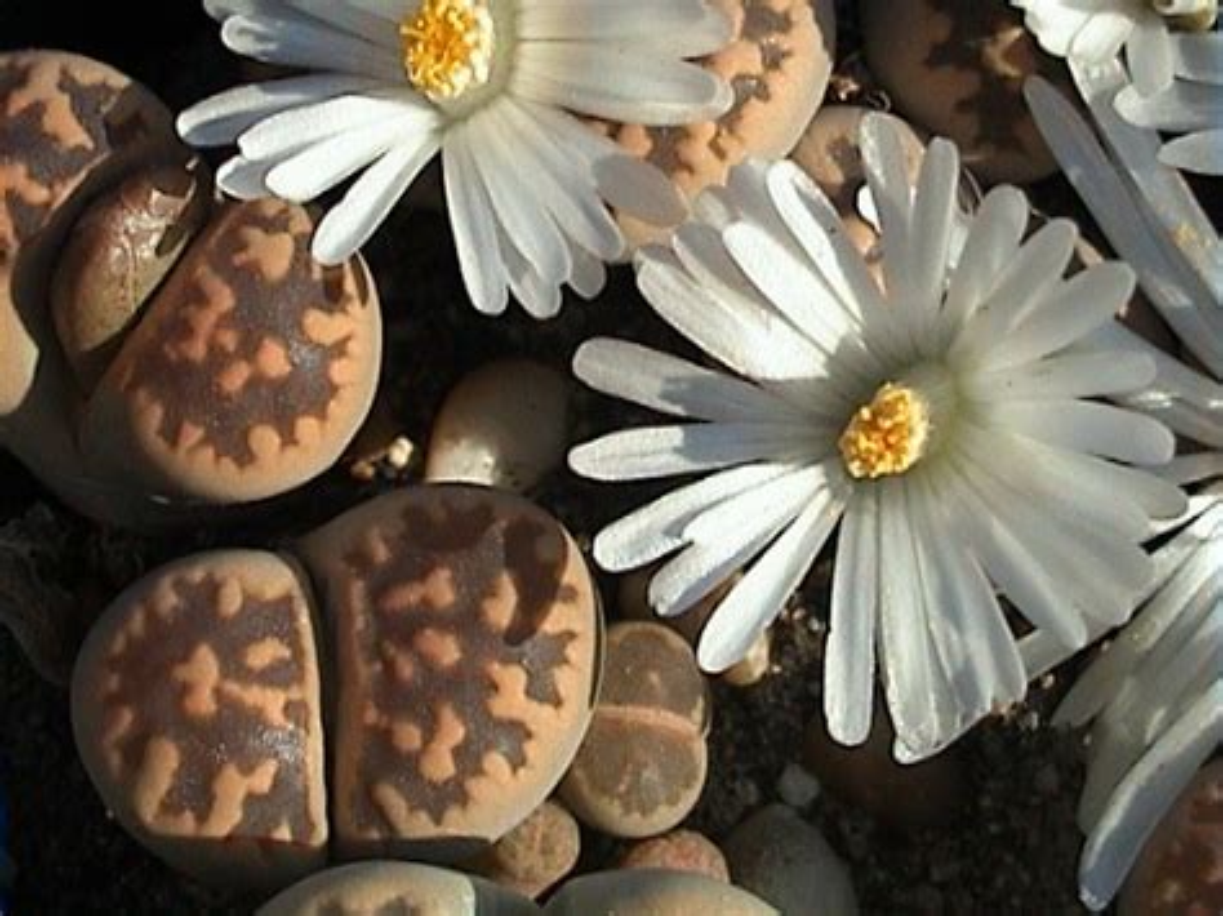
**Question:** I'd like the distance from the camera to the white petal located at (906, 633). Give it in millimeters.
**Answer:** The depth is 207 mm.

**Question:** Give the 3D distance separating the spot at (424, 55) and the lithops plant located at (388, 667). Give it in millimeters.
**Answer:** 35 mm or so.

**Question:** How far away from the viewer does the yellow stamen cluster located at (886, 434) sit, in millimeters?
**Answer:** Looks like 207 mm.

